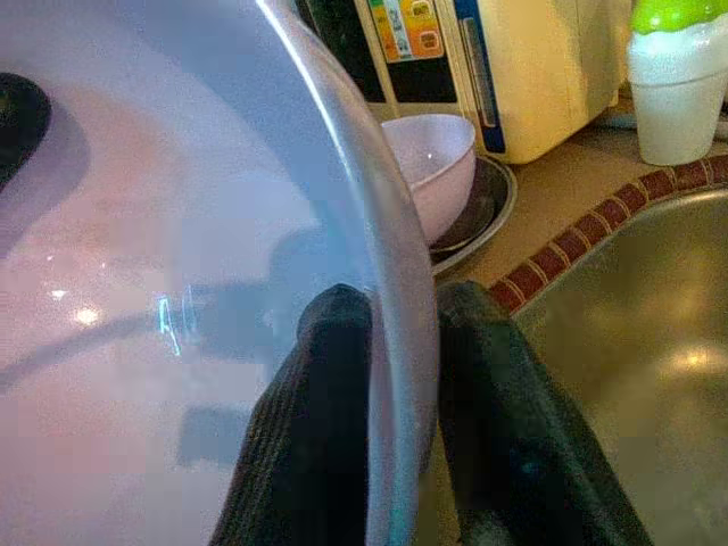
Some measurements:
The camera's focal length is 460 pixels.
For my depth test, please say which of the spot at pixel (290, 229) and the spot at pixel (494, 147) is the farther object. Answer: the spot at pixel (494, 147)
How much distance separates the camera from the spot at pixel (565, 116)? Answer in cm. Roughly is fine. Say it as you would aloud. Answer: thirty-one centimetres
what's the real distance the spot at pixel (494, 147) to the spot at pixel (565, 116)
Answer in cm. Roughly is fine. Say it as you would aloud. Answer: five centimetres
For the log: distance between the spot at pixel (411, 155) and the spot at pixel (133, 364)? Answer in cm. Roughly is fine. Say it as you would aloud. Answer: twenty-five centimetres
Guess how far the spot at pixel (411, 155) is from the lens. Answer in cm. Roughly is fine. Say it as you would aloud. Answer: thirty-three centimetres
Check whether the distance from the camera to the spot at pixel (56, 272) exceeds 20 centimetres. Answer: no
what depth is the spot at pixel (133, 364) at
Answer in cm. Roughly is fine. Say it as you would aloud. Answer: thirteen centimetres
